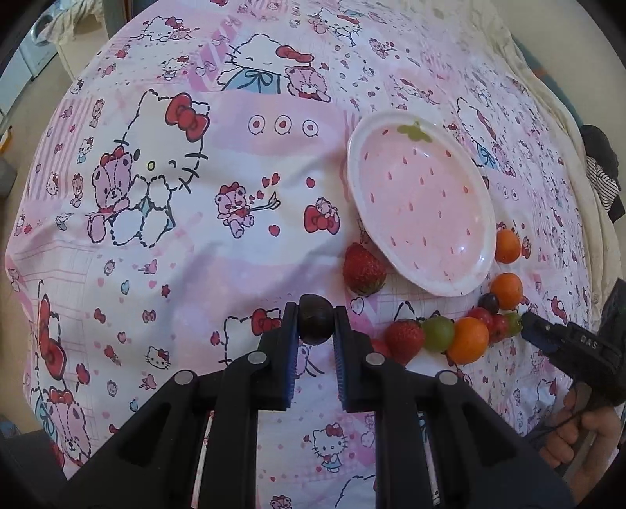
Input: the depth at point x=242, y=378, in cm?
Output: 6.7 centimetres
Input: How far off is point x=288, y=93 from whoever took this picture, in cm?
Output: 18.2 centimetres
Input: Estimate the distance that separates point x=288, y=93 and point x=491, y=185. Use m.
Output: 0.268 metres
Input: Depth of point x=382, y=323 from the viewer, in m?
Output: 0.179 metres
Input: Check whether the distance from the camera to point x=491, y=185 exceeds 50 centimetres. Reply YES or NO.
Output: NO
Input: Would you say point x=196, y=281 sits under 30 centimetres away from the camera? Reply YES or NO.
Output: YES
